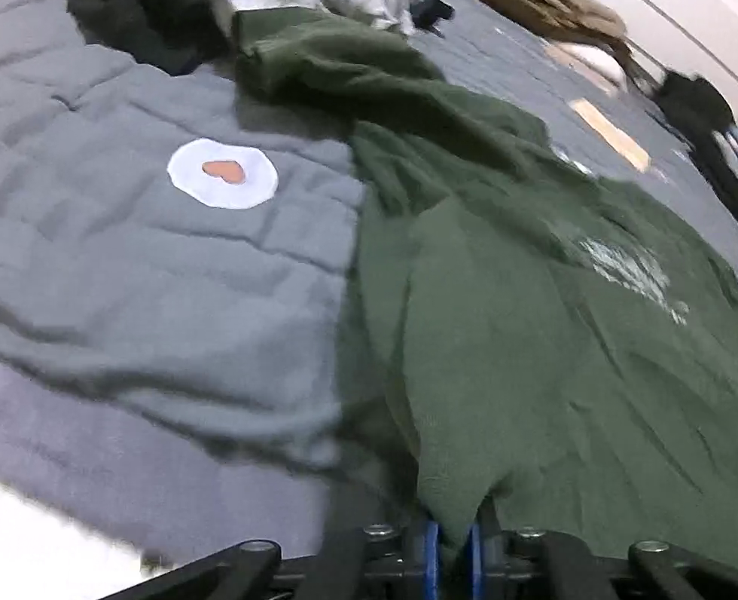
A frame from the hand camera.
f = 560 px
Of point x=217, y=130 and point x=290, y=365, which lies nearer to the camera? point x=290, y=365
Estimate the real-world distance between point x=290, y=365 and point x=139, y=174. about 14.6 centimeters
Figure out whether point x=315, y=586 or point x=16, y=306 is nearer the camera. point x=315, y=586
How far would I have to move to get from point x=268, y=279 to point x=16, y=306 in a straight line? about 12.8 centimeters
